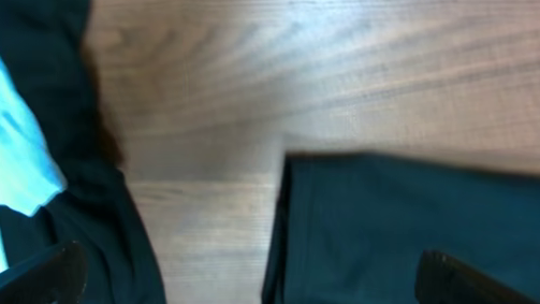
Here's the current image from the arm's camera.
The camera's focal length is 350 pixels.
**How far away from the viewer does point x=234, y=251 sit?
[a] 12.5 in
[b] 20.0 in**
a

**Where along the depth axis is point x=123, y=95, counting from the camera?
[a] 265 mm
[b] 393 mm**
a

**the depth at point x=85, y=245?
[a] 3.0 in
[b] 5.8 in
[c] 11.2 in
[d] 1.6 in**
c

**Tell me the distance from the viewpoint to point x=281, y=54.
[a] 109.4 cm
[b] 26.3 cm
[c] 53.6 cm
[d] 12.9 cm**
b

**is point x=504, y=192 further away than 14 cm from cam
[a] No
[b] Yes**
b

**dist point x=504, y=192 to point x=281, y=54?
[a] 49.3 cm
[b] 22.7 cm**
b

